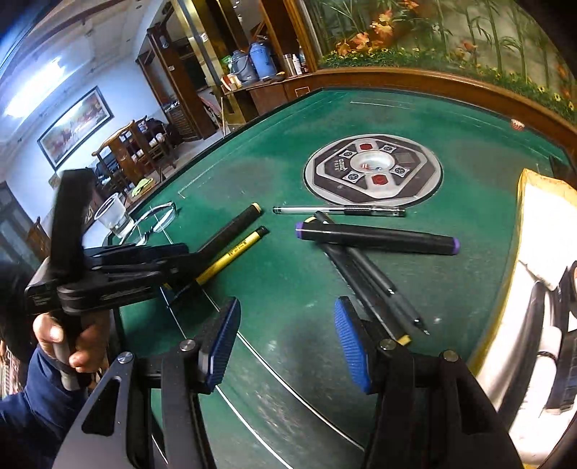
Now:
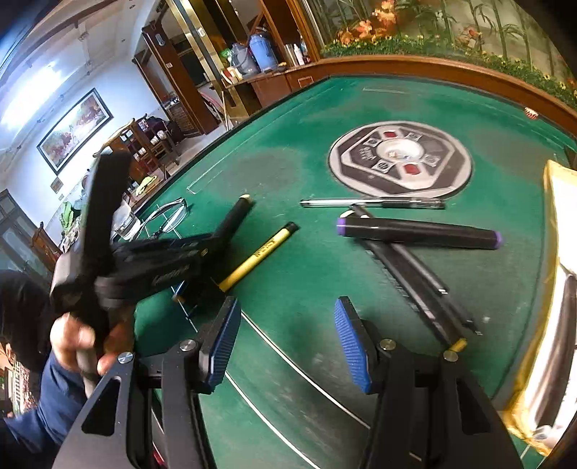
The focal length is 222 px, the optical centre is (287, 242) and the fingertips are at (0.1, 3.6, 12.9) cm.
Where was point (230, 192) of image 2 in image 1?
[215, 197]
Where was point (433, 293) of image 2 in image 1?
[382, 293]
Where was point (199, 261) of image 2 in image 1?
[172, 266]
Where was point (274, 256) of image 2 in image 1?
[245, 256]
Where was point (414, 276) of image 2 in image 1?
[365, 277]
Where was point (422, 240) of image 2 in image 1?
[377, 245]
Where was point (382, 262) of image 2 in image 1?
[335, 264]
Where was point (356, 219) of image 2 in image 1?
[315, 224]
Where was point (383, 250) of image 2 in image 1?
[338, 253]
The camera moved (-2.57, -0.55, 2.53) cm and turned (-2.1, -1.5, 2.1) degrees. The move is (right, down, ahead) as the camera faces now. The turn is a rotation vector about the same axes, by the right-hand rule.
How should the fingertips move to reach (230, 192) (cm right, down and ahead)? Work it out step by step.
In image 1: (215, 197)
Lens distortion: too large to triangulate
Depth ~ 31.1 cm
Right of the camera ~ -8.4 cm
Down from the camera ~ -7.4 cm
From the fingertips = (right, down, depth) - fingertips = (-8.4, -7.4, 31.1) - (0.1, 3.6, 12.9) = (-8.5, -11.0, 18.2) cm
Is that point where the fingertips would close? no
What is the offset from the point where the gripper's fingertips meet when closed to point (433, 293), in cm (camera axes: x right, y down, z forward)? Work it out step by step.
In image 1: (382, 293)
Lens distortion: too large to triangulate
Depth ~ 12.9 cm
Right of the camera ~ 10.3 cm
Down from the camera ~ 3.6 cm
From the fingertips = (right, down, depth) - fingertips = (10.3, 3.6, 12.9) - (0.1, 3.6, 12.9) = (10.2, 0.0, 0.0) cm
Is that point where the fingertips would close? no
